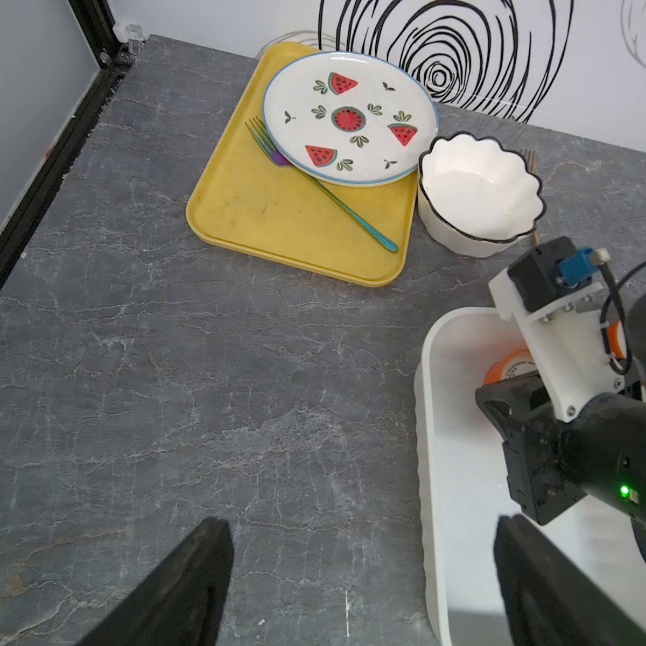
Query: Looking at the image, is the yellow tray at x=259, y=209 situated on the gripper's left or right?
A. left B. right
Result: A. left
Query: How much does the wrist need to advance for the fingertips to be even with the yellow tray?
A. 15.9 cm B. 67.6 cm C. 32.8 cm
Result: C. 32.8 cm
